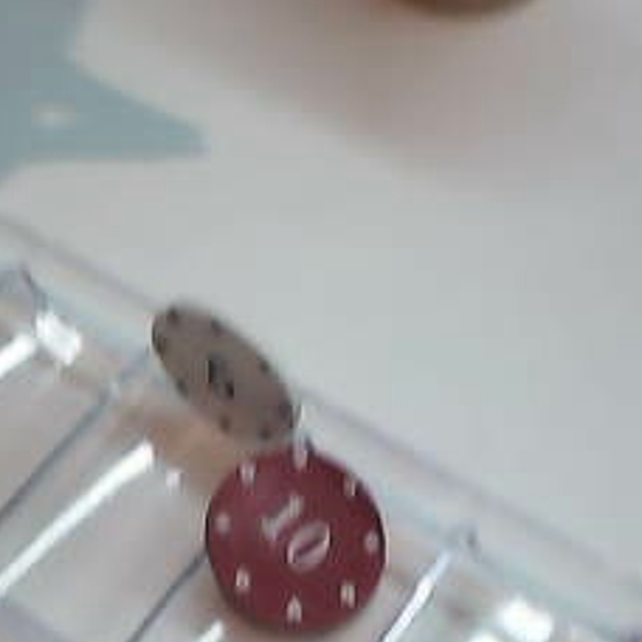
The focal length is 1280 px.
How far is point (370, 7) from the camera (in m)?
0.357
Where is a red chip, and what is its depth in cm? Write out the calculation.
Pixel: (294, 530)
Edges: (266, 454), (324, 628)
Size in the image = √((324 − 266)² + (628 − 454)²) = 183 px
Real size ≈ 3.8 cm
Distance from the camera = focal length × real size / size in the image = 1280 × 3.8 / 183 = 26.6 cm
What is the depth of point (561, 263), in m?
0.311
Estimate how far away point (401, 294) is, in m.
0.309
